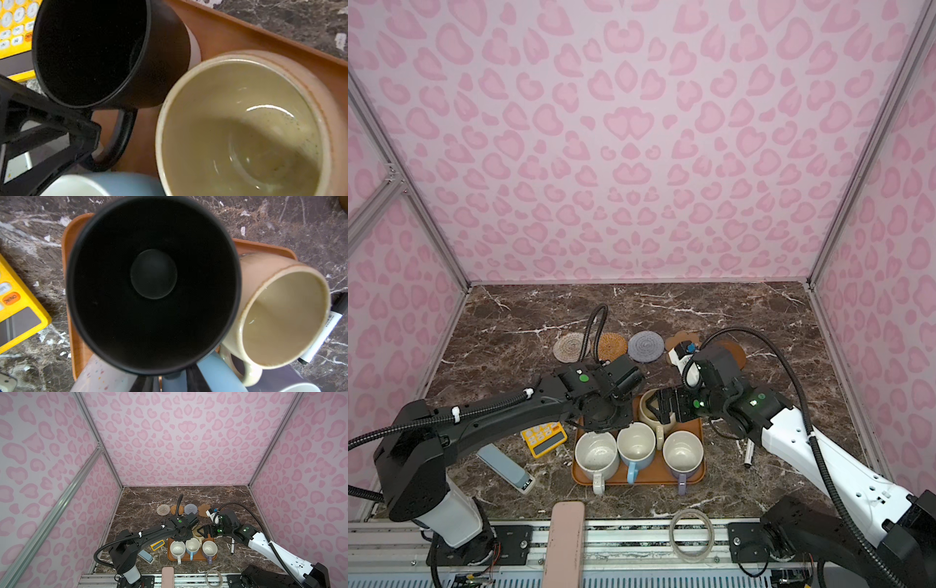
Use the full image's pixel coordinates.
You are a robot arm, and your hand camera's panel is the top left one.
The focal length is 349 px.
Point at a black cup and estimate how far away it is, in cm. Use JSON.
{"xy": [96, 29], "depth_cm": 26.0}
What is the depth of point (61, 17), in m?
0.236
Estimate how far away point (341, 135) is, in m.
0.159
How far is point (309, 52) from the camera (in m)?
0.235
